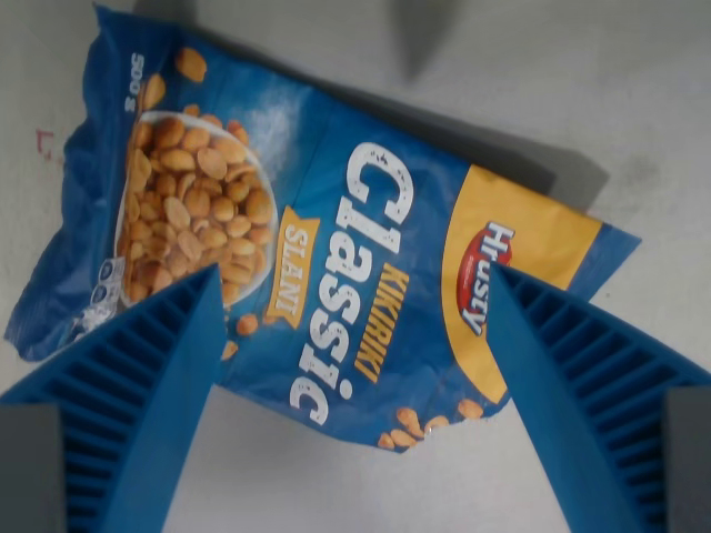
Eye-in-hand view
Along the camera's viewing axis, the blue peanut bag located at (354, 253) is 28 cm out.
